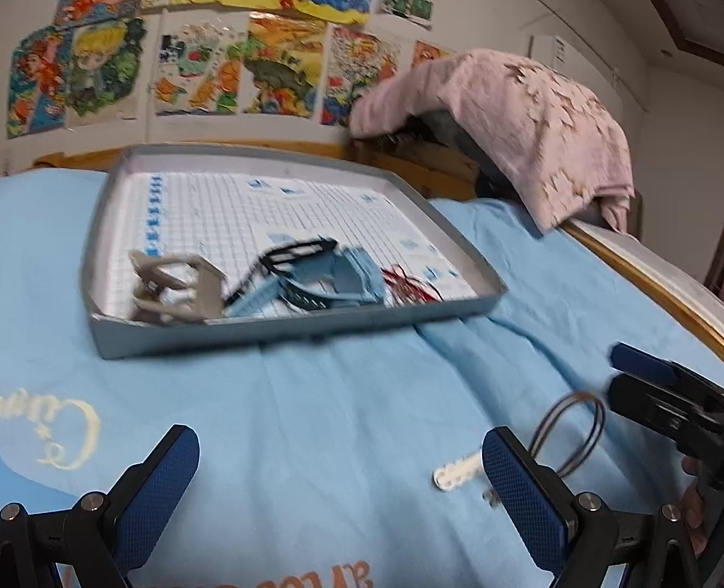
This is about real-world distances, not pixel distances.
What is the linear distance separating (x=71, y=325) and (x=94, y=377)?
0.044 metres

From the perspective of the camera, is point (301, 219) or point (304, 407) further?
point (301, 219)

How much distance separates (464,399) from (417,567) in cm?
11.9

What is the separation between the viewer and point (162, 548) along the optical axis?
8.6 centimetres

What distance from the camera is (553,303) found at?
323mm

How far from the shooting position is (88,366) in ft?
0.458

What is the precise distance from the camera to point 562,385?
0.230 metres

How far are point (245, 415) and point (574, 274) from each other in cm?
40.6

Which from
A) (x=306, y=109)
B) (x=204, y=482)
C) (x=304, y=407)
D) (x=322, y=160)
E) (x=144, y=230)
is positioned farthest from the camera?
(x=306, y=109)

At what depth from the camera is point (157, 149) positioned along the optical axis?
0.959 feet

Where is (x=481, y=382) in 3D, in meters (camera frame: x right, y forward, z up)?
(0.083, 0.221, -0.059)

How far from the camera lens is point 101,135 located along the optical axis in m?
0.739

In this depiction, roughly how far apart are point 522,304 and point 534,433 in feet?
0.603

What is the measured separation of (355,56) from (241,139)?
0.477 m

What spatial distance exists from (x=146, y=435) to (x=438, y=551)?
14.3 cm

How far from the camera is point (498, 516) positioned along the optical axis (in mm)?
131

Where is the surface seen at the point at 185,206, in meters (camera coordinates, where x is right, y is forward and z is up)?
(-0.154, 0.268, 0.081)

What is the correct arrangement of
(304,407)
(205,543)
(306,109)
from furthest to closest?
(306,109), (304,407), (205,543)

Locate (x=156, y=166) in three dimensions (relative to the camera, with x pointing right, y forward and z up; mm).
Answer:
(-216, 301, 143)

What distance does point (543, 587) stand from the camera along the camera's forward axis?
0.309 ft

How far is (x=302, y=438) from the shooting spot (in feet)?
0.510

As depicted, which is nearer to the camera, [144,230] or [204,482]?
[204,482]
